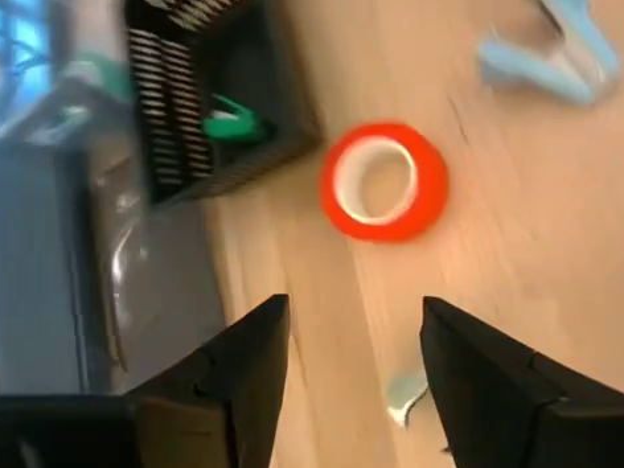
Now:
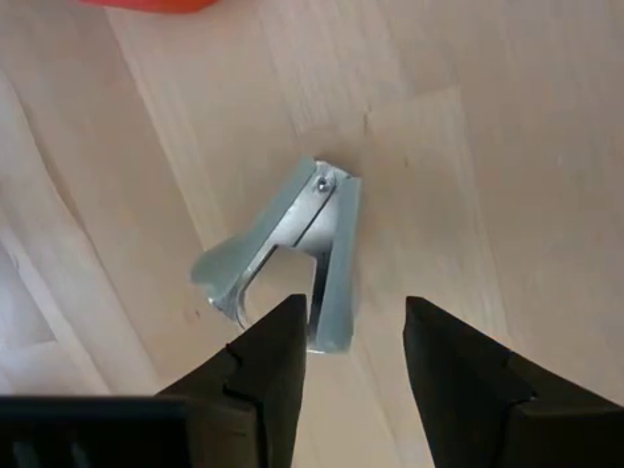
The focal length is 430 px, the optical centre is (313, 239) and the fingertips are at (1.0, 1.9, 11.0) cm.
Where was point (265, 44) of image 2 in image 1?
[439, 265]
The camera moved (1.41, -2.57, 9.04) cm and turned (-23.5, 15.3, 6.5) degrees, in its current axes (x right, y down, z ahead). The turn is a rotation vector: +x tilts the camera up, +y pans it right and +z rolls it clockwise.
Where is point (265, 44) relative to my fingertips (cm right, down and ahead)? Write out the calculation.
In image 1: (439, 265)
Lens distortion: small
With the camera's turn undone = (439, 265) rotated by (23.5, -15.3, -6.5) degrees = (315, 76)
Shift in x = 315 − 265 = 50 px
Pixels from centre = 315 − 313 = 2 px
Depth = (focal length × move right − pixels from centre × move ahead) / shift = (430 × 1.41 − 2 × 9.04) / 50 = (606.3 − 18.08) / 50 = 588.22 / 50 = 11.8 cm
Right of the camera = (x − centre x) × depth / focal length = (265 − 313) × 11.8 / 430 = -1.3 cm
Down from the camera = (y − centre y) × depth / focal length = (44 − 239) × 11.8 / 430 = -5.4 cm
From the fingertips = (right, down, depth) − fingertips = (-1.3, -5.4, 11.8) − (1.0, 1.9, 11.0) = (-2.3, -7.3, 0.8) cm
Between the fingers? no
